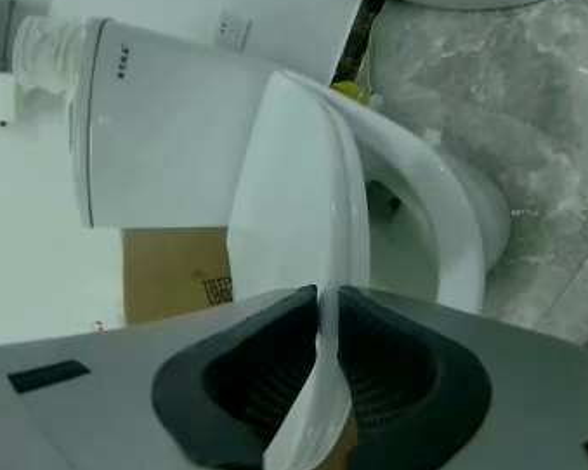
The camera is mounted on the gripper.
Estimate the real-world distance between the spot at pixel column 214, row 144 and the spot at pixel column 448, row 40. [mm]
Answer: 621 mm
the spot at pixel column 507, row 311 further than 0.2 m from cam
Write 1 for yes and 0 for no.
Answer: 1
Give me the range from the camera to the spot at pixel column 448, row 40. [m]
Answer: 0.464 m
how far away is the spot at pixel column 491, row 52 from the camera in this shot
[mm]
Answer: 386 mm
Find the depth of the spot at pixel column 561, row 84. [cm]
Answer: 28.9 cm
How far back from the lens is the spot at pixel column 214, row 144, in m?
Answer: 0.429 m
